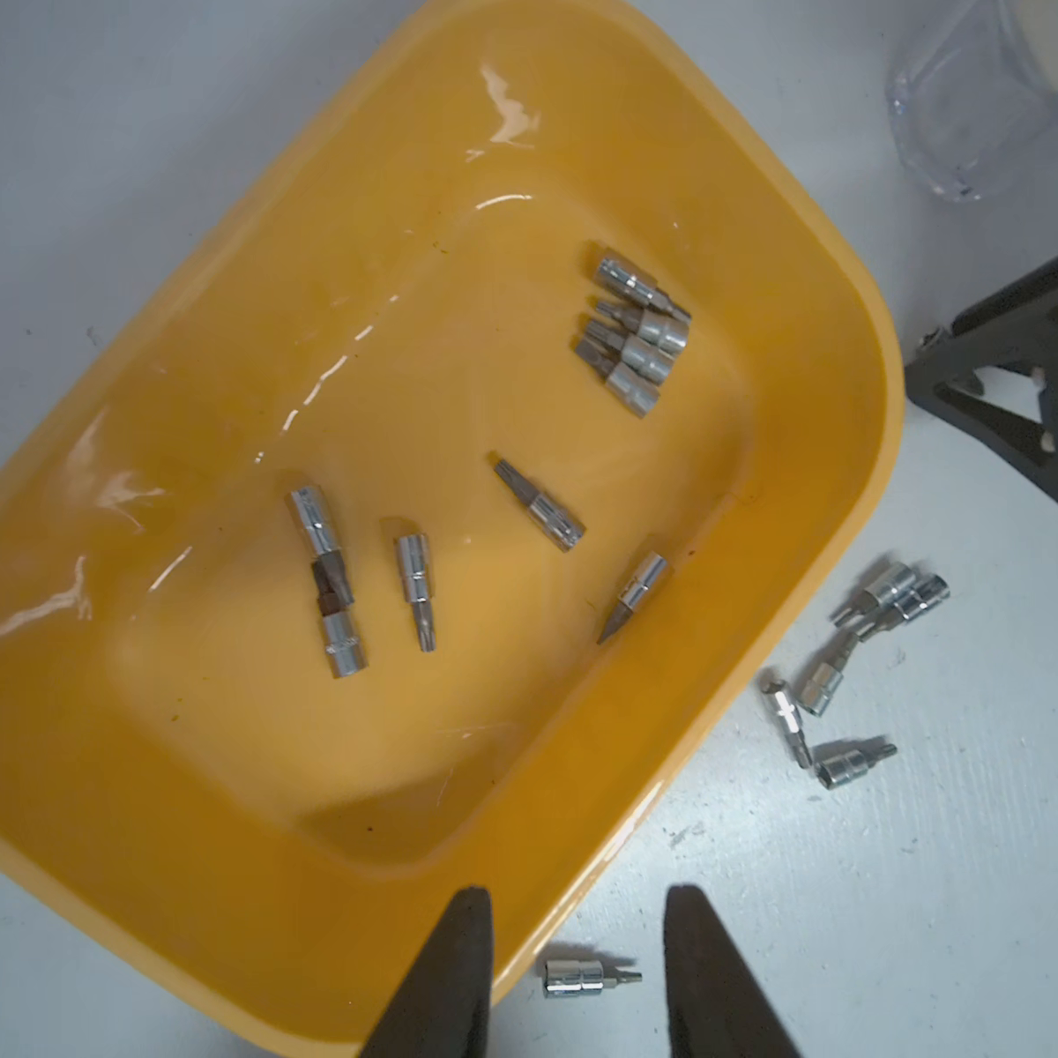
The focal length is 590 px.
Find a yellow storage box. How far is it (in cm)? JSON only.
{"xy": [219, 733], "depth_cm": 19.8}
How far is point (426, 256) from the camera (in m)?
0.209
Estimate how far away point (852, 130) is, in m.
0.236
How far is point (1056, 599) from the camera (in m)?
0.254
